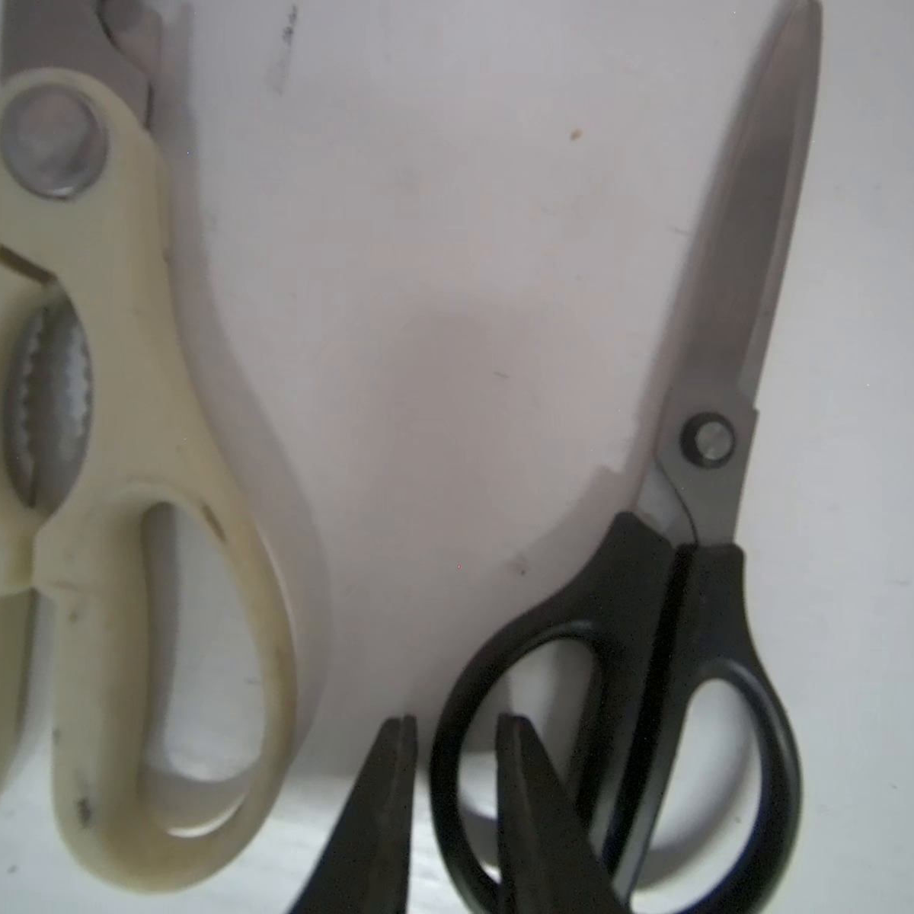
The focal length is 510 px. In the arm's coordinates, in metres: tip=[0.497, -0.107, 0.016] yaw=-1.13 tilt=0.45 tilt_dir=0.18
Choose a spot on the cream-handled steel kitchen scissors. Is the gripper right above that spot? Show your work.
Cream-handled steel kitchen scissors: at (64, 198)
Where the gripper would land: (460, 737)
Error right in the picture ~ -0.062 m
Error up in the picture ~ 0.087 m
Picture right, in the arm's axes = (cos(yaw), sin(yaw)) = (cos(-1.13), sin(-1.13)) = (0.427, -0.904)
Picture up, in the arm's axes = (-sin(yaw), cos(yaw)) = (0.904, 0.427)
Move = error right * picture right + error up * picture up = -0.062 * (0.427, -0.904) + 0.087 * (0.904, 0.427) = (0.052, 0.093) m
New position = tip + move = (0.497, -0.107) + (0.052, 0.093) = (0.549, -0.014) m
Distance to move = sqrt(0.052**2 + 0.093**2) = 0.107 m
Lined up (within 0.02 m)? 0.107 >= 0.02, so no
